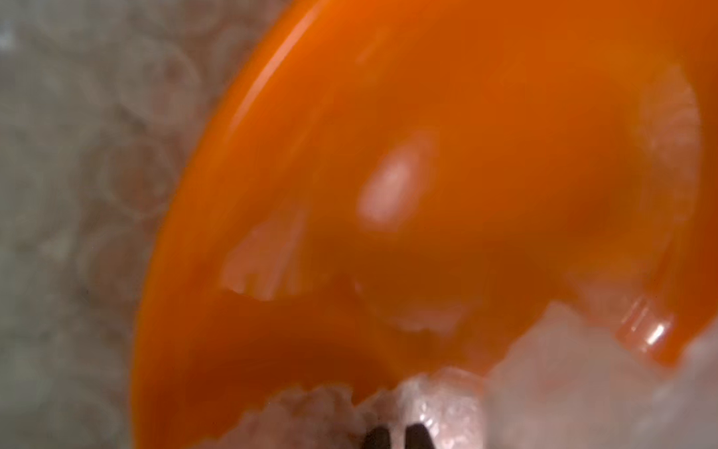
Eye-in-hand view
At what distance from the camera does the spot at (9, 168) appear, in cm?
The range from the camera to the spot at (9, 168) is 5.9 centimetres.
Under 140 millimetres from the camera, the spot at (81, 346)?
yes
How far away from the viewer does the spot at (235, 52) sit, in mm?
Measured from the camera, the spot at (235, 52) is 66 millimetres away.
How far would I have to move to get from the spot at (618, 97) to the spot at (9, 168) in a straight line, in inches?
Going straight from the spot at (618, 97) to the spot at (9, 168) covers 3.9 inches.
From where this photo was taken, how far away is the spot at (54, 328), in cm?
From the viewpoint of this photo, the spot at (54, 328) is 6.6 centimetres away.
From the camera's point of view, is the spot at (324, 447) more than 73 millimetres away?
yes
